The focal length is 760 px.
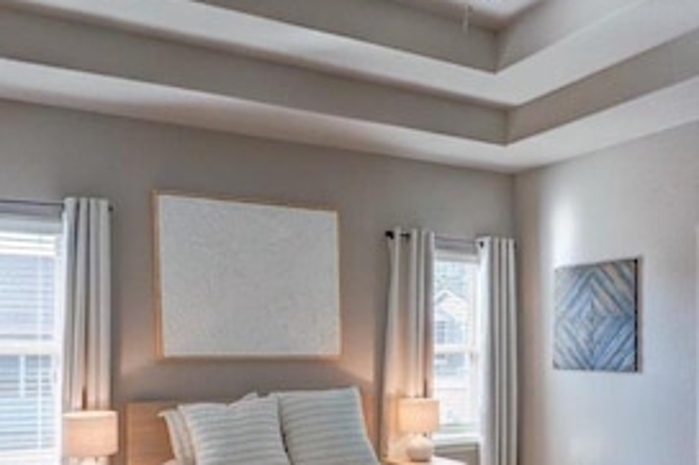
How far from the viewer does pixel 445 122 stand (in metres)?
4.81

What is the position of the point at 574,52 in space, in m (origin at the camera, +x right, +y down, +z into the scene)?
(1.14, -0.89, 3.95)

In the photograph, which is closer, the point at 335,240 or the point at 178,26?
the point at 178,26

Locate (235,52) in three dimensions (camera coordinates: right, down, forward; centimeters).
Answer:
(-60, -92, 415)

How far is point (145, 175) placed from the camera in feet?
14.7

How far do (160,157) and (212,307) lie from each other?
918 mm

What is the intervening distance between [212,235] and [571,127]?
2.25 metres

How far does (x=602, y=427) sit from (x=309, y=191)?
8.14ft

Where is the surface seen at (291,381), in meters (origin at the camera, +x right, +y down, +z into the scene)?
(-0.37, 0.95, 4.71)

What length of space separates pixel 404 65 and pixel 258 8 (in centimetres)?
91

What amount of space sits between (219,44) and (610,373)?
10.3 ft

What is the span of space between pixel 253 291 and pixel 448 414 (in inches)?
70.2

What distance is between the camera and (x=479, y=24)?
164 inches

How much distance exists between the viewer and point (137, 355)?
4.30 m

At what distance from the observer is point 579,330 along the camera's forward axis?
508 cm

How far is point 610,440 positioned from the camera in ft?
15.7

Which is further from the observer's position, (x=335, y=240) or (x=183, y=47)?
(x=335, y=240)

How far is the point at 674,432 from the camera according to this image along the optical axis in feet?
14.3

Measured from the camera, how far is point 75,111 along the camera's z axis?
172 inches

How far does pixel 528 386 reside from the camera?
5511mm
